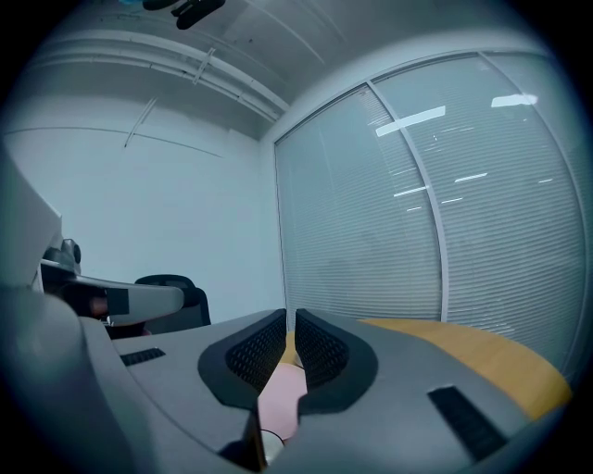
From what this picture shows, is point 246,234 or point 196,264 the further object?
point 246,234

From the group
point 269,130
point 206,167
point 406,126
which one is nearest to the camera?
point 406,126

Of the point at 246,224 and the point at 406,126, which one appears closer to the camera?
the point at 406,126

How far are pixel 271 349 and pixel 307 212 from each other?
98.5cm

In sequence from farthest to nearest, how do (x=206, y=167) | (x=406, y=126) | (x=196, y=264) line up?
(x=206, y=167) → (x=196, y=264) → (x=406, y=126)

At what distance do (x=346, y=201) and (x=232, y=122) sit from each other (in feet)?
5.401

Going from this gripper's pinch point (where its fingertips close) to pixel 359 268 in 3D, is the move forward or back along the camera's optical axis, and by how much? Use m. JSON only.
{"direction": "forward", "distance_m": 0.631}

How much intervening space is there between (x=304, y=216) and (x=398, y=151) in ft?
2.449

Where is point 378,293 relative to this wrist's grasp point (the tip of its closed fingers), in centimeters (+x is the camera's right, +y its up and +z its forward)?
(44.6, -24.4, 54.7)

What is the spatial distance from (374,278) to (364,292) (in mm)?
99

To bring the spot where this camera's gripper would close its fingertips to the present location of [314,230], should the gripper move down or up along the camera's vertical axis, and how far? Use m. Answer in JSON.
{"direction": "up", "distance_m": 0.098}

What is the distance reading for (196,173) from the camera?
96.7 centimetres

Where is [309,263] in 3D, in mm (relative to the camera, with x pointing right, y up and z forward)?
(98, -184, 974)

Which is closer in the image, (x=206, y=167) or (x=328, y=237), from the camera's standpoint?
(x=328, y=237)

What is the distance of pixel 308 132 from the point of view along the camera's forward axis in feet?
3.493

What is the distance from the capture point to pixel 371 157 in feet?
2.361

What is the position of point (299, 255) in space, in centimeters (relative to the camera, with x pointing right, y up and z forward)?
(2.8, -14.0, 104.1)

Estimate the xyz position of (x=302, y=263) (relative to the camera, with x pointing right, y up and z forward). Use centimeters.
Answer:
(4.8, -19.2, 101.6)

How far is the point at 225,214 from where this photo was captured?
1107mm

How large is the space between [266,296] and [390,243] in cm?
108.5

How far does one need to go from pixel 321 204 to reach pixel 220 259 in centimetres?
86.7

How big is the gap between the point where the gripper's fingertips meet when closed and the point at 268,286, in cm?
118.7

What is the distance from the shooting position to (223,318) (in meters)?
0.907

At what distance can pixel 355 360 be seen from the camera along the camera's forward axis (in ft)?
0.154

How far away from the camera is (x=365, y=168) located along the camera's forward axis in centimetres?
74.4

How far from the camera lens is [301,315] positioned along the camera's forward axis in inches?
3.81

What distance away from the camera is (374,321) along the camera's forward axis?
0.543 metres
